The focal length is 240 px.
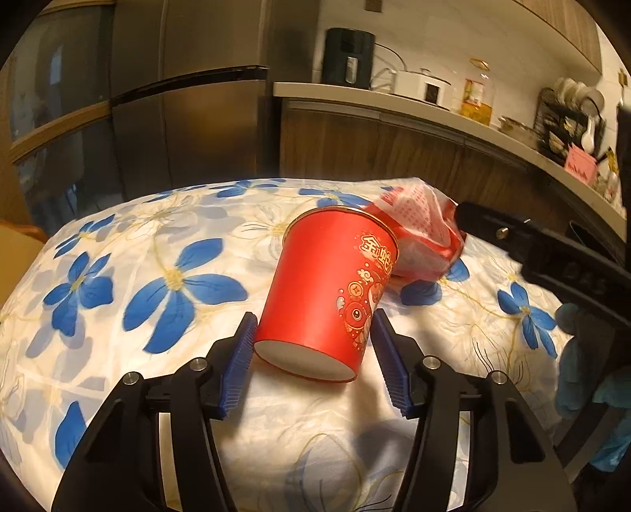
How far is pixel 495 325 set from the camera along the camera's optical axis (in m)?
0.156

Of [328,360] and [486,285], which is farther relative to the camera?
[486,285]

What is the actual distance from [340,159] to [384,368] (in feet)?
2.494

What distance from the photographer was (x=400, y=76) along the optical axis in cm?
73.9

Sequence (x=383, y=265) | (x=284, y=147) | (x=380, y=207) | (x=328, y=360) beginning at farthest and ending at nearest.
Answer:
1. (x=284, y=147)
2. (x=380, y=207)
3. (x=383, y=265)
4. (x=328, y=360)

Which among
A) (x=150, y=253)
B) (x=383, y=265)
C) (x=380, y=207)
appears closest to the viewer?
(x=383, y=265)

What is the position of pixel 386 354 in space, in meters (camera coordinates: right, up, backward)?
(0.030, -0.039, -0.091)

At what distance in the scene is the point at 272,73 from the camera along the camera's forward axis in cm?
57.9

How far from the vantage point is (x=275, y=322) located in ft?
0.330

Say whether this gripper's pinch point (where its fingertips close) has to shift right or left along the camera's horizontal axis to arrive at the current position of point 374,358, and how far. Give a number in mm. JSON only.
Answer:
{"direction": "right", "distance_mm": 37}

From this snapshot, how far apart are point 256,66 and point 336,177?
0.453 meters

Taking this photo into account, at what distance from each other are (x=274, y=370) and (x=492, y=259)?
28.9 centimetres

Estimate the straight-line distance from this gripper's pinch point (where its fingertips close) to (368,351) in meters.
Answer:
0.042

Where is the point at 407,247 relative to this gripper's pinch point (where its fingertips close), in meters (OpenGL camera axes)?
(0.061, 0.042, -0.019)

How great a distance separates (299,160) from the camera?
2.571 feet

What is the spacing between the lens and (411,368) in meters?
0.073

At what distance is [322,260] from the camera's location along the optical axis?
115mm

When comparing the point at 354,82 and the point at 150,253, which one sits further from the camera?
the point at 354,82

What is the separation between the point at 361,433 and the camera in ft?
0.327

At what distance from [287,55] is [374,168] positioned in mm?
520

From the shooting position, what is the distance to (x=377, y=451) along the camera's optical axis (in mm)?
92

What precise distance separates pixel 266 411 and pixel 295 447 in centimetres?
2.5

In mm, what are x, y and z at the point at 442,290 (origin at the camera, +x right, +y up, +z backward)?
(109, -28, -185)

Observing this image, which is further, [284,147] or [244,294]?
[284,147]

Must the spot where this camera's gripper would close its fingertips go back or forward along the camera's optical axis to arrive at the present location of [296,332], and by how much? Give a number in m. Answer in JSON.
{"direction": "back", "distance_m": 0.037}

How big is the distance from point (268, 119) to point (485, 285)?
0.715m

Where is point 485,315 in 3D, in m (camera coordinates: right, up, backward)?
(0.144, -0.049, -0.164)
